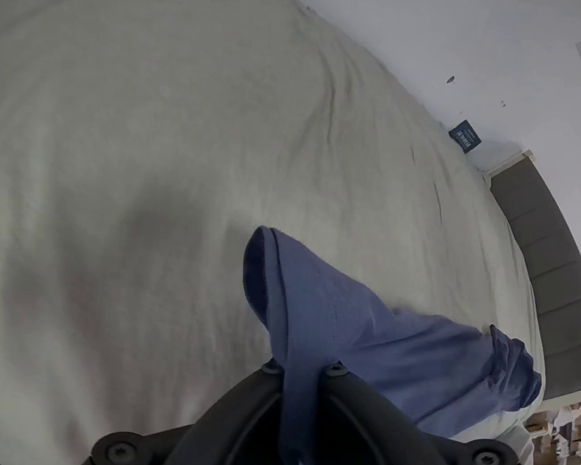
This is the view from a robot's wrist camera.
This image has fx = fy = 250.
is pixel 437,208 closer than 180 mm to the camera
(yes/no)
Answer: No.
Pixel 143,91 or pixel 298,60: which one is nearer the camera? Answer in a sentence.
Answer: I'd say pixel 143,91.
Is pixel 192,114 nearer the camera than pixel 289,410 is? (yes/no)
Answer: No.
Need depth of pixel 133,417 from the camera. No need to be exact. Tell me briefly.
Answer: Looks like 91 mm.
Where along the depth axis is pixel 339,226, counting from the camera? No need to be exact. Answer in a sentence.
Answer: It's about 228 mm away.
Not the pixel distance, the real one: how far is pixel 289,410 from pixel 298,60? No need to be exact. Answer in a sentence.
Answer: That's roughly 405 mm.
